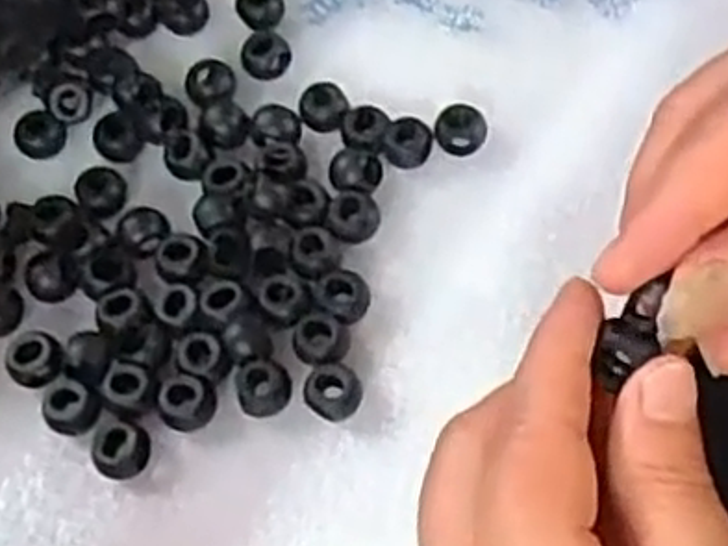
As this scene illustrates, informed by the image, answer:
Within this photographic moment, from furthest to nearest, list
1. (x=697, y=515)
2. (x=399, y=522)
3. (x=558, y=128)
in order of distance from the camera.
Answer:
1. (x=558, y=128)
2. (x=399, y=522)
3. (x=697, y=515)

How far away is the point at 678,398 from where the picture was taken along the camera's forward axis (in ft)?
0.876

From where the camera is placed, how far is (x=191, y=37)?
0.450 m

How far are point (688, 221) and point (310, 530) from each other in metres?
0.160

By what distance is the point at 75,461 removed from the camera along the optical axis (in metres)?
0.385

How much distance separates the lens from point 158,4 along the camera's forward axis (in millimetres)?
458

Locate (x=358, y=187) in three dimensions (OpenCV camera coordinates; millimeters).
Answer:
(-2, -28, 405)

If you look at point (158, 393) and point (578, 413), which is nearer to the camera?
point (578, 413)

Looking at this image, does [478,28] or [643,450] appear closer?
[643,450]

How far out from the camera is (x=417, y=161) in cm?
41.4

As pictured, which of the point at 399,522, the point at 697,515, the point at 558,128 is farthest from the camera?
the point at 558,128

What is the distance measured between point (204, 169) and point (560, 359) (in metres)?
0.187

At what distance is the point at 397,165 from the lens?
0.415m

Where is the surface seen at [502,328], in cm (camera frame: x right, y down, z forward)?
(4.4, 1.8, 38.7)

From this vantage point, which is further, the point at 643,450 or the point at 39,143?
the point at 39,143

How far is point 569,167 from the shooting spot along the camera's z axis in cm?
41.1

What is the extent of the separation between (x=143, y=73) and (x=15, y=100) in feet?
0.163

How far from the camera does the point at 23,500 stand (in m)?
0.383

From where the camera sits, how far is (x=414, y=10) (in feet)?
1.456

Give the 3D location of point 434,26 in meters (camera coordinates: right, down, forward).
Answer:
(0.026, -0.090, 0.439)

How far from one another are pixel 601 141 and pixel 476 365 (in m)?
0.093

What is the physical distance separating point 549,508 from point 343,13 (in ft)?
0.827

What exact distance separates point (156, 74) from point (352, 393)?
0.146m
